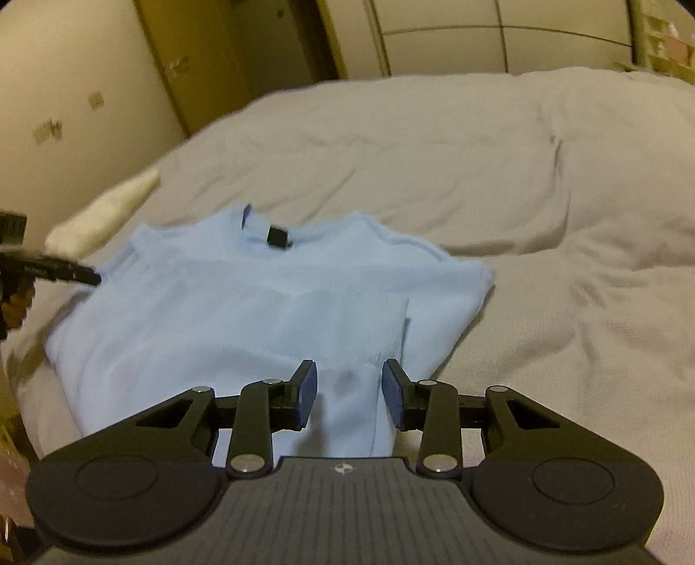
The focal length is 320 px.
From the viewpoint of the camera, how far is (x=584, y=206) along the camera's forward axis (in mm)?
243

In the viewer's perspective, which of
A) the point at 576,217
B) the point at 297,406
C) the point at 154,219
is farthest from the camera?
the point at 154,219

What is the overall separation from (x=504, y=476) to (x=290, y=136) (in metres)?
0.688

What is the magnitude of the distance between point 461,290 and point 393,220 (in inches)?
5.74

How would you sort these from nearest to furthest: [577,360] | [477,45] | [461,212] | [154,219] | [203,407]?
[203,407] → [577,360] → [461,212] → [154,219] → [477,45]

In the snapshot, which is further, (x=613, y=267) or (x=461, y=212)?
(x=461, y=212)

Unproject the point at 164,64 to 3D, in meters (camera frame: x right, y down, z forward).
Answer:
(-1.063, -1.343, 1.270)

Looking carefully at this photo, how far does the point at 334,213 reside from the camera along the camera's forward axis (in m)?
0.374

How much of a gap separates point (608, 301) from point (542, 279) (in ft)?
0.196

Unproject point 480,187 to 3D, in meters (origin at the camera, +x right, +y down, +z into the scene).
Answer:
(0.148, -0.131, 0.340)

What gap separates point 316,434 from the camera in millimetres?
156

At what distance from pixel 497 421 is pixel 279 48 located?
10.792 feet

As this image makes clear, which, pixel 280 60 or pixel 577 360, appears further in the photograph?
pixel 280 60

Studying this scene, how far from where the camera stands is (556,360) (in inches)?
7.17

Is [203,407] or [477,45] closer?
[203,407]

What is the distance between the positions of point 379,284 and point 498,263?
0.350 feet

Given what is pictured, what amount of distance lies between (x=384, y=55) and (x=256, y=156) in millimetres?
1530

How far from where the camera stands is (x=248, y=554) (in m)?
0.034

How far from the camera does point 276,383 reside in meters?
0.105

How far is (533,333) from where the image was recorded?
20.3 cm

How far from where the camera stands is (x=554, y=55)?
1.103 metres

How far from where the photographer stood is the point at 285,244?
0.955ft

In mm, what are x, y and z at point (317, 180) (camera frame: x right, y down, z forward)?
(-48, -171, 444)
